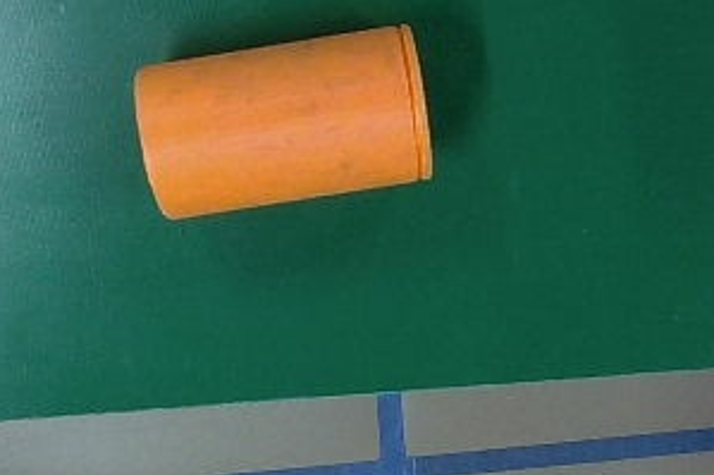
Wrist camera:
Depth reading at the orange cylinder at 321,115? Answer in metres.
0.32
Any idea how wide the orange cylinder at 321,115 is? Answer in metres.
0.04
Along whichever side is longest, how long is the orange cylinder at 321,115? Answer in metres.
0.08
